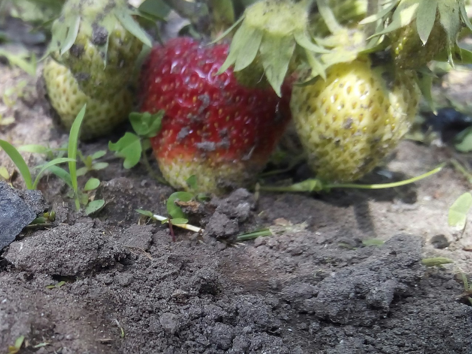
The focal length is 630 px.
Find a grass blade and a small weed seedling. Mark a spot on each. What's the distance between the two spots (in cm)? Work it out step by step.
Grass blade: at (74, 152), depth: about 14.1 cm
Small weed seedling: at (60, 172), depth: about 14.6 cm
Difference in the image plane: about 0.6 cm
Depth difference = 14.6 - 14.1 = 0.5 cm
Distance = sqrt(difference in the image plane^2 + depth difference^2) = sqrt(0.6^2 + 0.5^2) = 0.8 cm
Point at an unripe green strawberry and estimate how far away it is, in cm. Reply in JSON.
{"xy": [92, 61], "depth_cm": 15.0}
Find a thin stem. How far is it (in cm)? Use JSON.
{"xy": [389, 184], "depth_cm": 15.9}
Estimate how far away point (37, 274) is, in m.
0.120
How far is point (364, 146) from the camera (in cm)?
14.7
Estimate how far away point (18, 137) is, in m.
0.175
